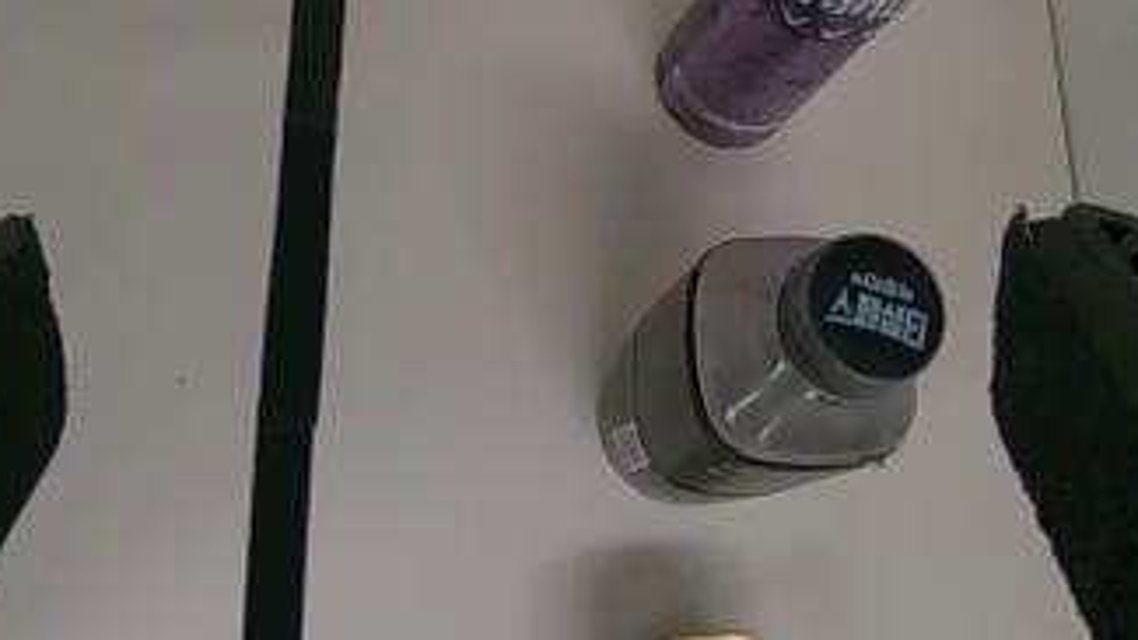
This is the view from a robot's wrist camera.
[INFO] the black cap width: 0.042 m
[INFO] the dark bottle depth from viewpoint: 0.360 m
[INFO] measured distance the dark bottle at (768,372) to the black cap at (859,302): 0.033 m
